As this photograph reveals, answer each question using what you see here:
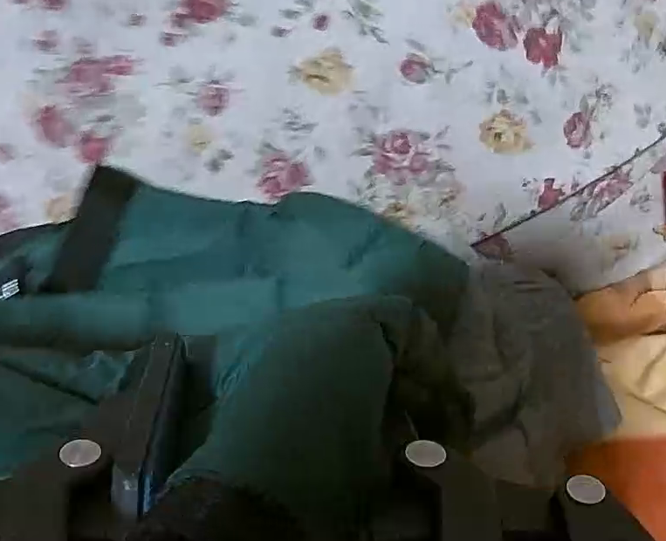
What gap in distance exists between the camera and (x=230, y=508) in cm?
6.9

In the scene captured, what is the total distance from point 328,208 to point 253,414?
6.33 inches

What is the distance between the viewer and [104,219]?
0.836ft

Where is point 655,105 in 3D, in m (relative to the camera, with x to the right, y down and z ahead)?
(0.176, -0.080, 0.241)

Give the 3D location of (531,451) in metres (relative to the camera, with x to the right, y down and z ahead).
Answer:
(0.088, 0.080, 0.216)

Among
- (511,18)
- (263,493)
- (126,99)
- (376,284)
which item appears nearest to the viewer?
(263,493)

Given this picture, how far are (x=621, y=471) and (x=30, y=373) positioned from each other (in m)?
0.28

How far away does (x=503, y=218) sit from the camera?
0.893 ft

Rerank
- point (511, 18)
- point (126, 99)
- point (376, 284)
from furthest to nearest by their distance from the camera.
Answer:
point (126, 99)
point (511, 18)
point (376, 284)

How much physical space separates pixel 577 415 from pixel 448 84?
0.17 m

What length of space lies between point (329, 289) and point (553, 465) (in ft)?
0.43

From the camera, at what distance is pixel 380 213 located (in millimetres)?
278

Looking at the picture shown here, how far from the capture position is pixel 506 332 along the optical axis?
9.43 inches

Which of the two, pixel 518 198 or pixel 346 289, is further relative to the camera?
pixel 518 198

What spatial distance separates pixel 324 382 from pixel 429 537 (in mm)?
33

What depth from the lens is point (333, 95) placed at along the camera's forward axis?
0.27 meters

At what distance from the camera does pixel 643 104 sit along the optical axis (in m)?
0.24

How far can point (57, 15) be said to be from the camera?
0.25 m

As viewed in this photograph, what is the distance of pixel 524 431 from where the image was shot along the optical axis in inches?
8.65

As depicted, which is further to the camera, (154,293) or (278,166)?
(278,166)

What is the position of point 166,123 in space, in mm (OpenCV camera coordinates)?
(-90, -80, 276)

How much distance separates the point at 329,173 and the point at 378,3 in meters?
0.09

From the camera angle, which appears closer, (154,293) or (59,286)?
(154,293)
